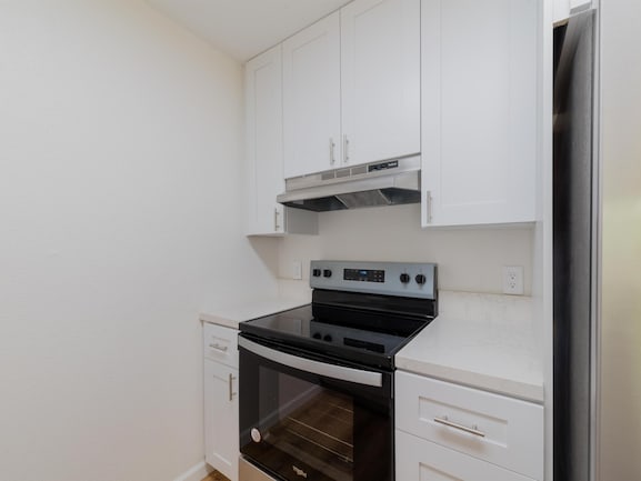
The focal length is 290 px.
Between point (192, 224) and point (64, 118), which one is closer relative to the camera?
point (64, 118)

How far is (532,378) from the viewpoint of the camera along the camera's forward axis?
737 millimetres

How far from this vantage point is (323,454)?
110 centimetres

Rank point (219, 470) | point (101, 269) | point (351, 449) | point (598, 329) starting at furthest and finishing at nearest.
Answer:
1. point (219, 470)
2. point (101, 269)
3. point (351, 449)
4. point (598, 329)

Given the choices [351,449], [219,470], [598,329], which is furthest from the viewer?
[219,470]

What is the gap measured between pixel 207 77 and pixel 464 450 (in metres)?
2.02

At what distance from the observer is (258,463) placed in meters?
1.29

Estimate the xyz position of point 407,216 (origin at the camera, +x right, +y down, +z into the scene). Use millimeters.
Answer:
(474, -133, 1538)

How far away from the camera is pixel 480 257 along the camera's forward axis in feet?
4.37

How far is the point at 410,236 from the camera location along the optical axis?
1.53 meters

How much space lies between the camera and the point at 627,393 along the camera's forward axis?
0.50m

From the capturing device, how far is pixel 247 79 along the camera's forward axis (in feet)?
5.90

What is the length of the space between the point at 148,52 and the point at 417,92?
1.26 metres

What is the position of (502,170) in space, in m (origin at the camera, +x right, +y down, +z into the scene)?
(0.65, -0.25, 1.00)

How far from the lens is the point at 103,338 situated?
1214 millimetres

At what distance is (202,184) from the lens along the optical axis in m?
1.60

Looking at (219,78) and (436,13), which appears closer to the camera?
(436,13)

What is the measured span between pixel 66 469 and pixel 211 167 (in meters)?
1.43

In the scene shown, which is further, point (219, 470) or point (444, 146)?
point (219, 470)

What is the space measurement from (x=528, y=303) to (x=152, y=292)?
170 cm

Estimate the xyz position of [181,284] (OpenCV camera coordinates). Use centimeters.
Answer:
(-71, 23, 149)

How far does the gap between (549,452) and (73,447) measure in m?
1.60

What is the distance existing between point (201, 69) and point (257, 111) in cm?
35
